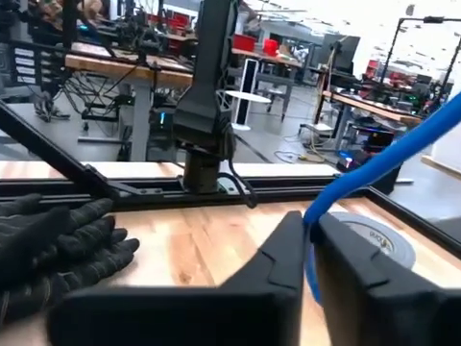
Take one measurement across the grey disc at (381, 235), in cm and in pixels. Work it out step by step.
Real size ~ 11.0 cm
Edges: (351, 213), (415, 260)
Apparent size = sqrt((415 - 351)**2 + (260 - 213)**2) = 79 px
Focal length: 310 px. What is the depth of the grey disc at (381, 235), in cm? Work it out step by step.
Distance from the camera = focal length * real size / apparent size = 310 * 11.0 / 79 = 43.2 cm
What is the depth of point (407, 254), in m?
0.393
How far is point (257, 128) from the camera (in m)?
4.292
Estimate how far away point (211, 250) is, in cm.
40.0
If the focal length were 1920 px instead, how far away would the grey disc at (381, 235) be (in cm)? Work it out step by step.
Distance from the camera = focal length * real size / apparent size = 1920 * 11.0 / 79 = 267.3 cm
